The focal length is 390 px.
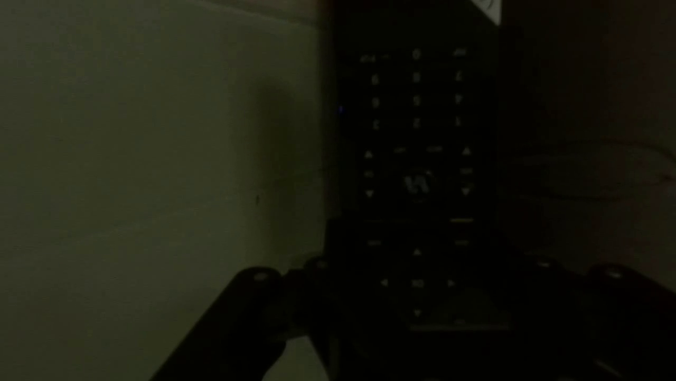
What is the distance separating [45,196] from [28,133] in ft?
0.070

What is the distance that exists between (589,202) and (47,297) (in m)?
0.268

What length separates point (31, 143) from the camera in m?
0.128

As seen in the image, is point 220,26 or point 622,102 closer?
point 220,26

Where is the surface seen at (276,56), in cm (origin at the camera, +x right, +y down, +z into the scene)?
(-3.3, -7.0, 19.9)

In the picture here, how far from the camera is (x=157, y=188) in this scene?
163 millimetres

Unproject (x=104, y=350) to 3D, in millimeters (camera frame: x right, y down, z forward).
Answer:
(-95, 64, 157)

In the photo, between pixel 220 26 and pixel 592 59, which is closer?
pixel 220 26

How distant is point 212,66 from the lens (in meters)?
0.173

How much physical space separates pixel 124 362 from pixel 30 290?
0.165 ft

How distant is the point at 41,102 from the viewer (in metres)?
0.129

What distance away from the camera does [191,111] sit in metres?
0.169

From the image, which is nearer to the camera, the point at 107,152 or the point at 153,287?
the point at 107,152

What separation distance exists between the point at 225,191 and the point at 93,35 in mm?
81

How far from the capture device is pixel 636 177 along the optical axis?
21.3 centimetres

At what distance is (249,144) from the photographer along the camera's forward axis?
0.641ft

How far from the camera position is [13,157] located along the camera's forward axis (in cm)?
12.6
